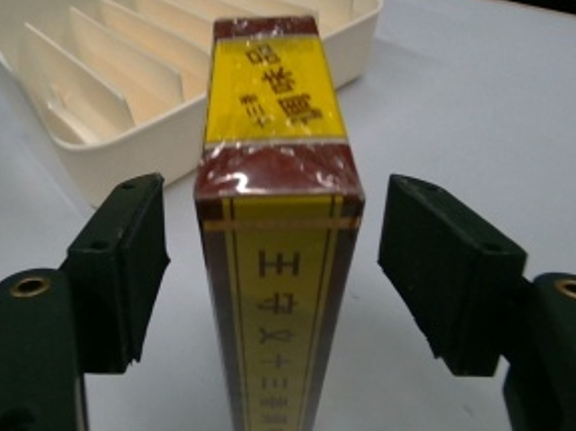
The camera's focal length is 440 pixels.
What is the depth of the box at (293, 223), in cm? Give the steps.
Actual span ≈ 2.2 cm
Edge pixels: (199, 223), (360, 223)
Span in pixels = 360 - 199 = 161 px
Depth = focal length × actual span / span in pixels = 440 × 2.2 / 161 = 6.0 cm
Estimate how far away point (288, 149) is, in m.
0.064
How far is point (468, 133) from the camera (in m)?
0.256
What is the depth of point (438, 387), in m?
0.156
